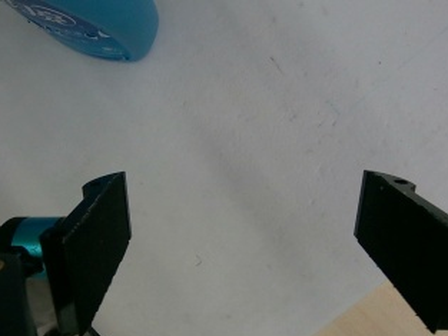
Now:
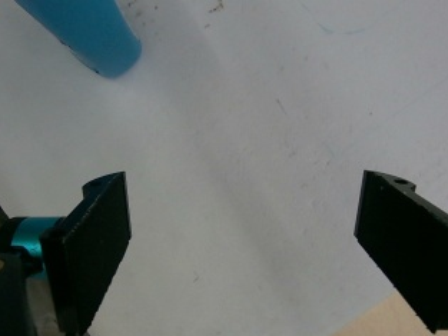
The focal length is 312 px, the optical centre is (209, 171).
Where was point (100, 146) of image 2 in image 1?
[80, 129]
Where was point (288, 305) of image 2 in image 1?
[301, 281]
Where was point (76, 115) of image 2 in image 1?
[49, 97]
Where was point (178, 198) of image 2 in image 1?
[171, 178]
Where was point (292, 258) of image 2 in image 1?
[302, 231]
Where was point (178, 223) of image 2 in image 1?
[174, 205]
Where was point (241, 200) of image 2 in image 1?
[240, 174]
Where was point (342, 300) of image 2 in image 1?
[359, 272]
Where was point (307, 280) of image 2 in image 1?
[319, 254]
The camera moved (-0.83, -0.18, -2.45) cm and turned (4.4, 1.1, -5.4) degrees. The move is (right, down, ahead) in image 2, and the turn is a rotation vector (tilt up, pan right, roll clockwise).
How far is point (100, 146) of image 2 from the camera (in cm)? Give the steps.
Same point in image 1: (80, 129)
Lens distortion: small
Without the rotation = (80, 129) rotated by (-4.4, -1.1, 5.4) degrees = (78, 141)
Parallax in x = 78 − 100 = -22 px
Pixels from centre = 78 − 209 = -131 px
Depth = (focal length × move right − pixels from centre × move ahead) / parallax = (312 × (-0.83) − (-131) × (-2.45)) / (-22) = (-258.96 − 320.95) / (-22) = -579.91 / (-22) = 26.4 cm
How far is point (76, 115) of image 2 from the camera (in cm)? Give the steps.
Same point in image 1: (49, 97)
Lens distortion: small
Without the rotation = (49, 97) rotated by (-4.4, -1.1, 5.4) degrees = (51, 106)
Parallax in x = 51 − 76 = -25 px
Pixels from centre = 51 − 209 = -158 px
Depth = (focal length × move right − pixels from centre × move ahead) / parallax = (312 × (-0.83) − (-158) × (-2.45)) / (-25) = (-258.96 − 387.1) / (-25) = -646.06 / (-25) = 25.8 cm
